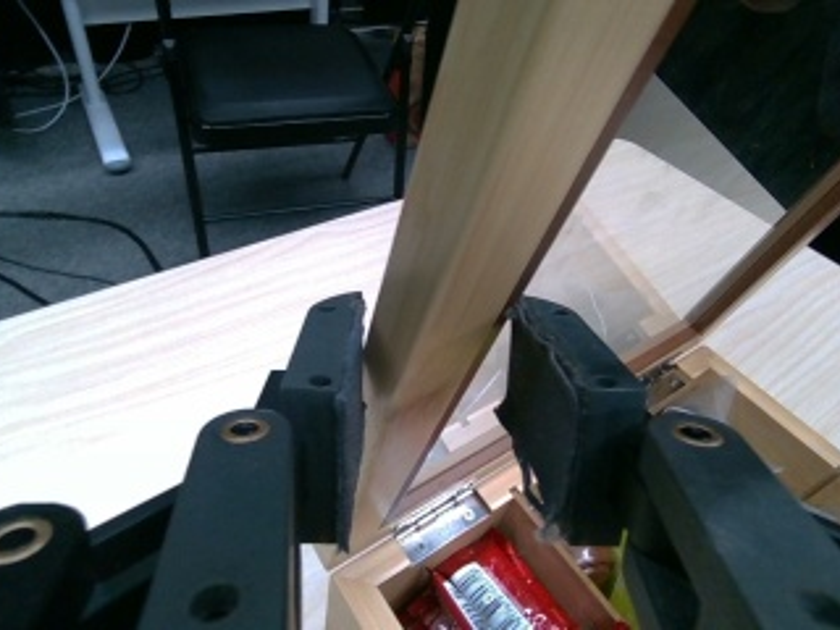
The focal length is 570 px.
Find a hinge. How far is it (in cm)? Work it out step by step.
Pixel: (458, 510)
Edges: (401, 548), (478, 497)
Span in pixels = √((478 − 401)² + (548 − 497)²) = 92 px
True span ≈ 3.7 cm
Distance from the camera = focal length × true span / span in pixels = 570 × 3.7 / 92 = 22.9 cm
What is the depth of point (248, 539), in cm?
5.4
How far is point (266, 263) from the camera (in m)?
0.420
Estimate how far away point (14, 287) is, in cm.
119.7
